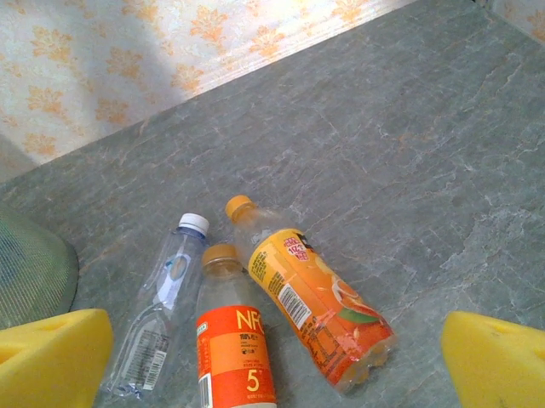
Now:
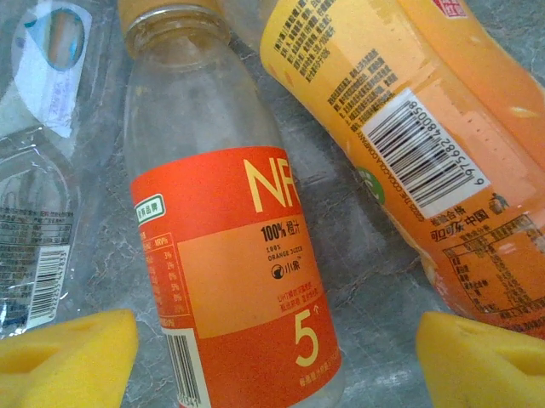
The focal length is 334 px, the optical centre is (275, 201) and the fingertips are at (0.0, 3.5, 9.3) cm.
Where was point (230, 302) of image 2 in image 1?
[224, 360]
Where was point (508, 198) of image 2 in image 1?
[317, 317]
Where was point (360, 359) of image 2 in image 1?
out of view
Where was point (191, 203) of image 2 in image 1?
[215, 324]
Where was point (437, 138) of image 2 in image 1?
[296, 298]
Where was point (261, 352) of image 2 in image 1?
[233, 381]
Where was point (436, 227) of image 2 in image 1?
[301, 332]
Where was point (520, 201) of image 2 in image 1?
[320, 317]
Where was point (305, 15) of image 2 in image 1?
[258, 261]
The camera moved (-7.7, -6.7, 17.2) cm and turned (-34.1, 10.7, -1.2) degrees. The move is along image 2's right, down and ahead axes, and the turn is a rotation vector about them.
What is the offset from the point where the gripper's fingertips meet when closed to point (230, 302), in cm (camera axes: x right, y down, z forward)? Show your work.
Match in image 1: (224, 360)
Lens distortion: small
Without the rotation = (224, 360) rotated by (34.1, -10.7, 1.2) degrees = (162, 150)
Disparity in y = 150 - 302 = -152 px
Pixels from centre = 150 - 201 = -51 px
Depth = (focal length * move down - pixels from centre * move ahead) / disparity = (334 * (-6.7) - (-51) * 17.2) / (-152) = (-2237.8 - (-877.2)) / (-152) = -1360.6 / (-152) = 9.0 cm
Right of the camera = (x - centre x) * depth / focal length = (230 - 275) * 9.0 / 334 = -1.2 cm
Down from the camera = (y - centre y) * depth / focal length = (302 - 201) * 9.0 / 334 = 2.7 cm
Offset = (right, down, depth) - fingertips = (-1.2, 2.7, 9.0) - (0.0, 3.5, 9.3) = (-1.2, -0.8, -0.3) cm
Would closing now pinch that exact spot? yes
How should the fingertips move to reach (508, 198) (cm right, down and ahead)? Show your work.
Match in image 1: (317, 317)
Lens distortion: small
Without the rotation = (317, 317) rotated by (34.1, -10.7, 1.2) degrees = (252, 111)
Disparity in x = 252 - 508 = -256 px
Pixels from centre = 252 - 275 = -23 px
Depth = (focal length * move right - pixels from centre * move ahead) / disparity = (334 * (-7.7) - (-23) * 17.2) / (-256) = (-2571.8 - (-395.6)) / (-256) = -2176.2 / (-256) = 8.5 cm
Right of the camera = (x - centre x) * depth / focal length = (508 - 275) * 8.5 / 334 = 5.9 cm
Down from the camera = (y - centre y) * depth / focal length = (198 - 201) * 8.5 / 334 = -0.1 cm
Offset = (right, down, depth) - fingertips = (5.9, -0.1, 8.5) - (0.0, 3.5, 9.3) = (5.9, -3.6, -0.8) cm
Would closing now pinch that exact spot? no
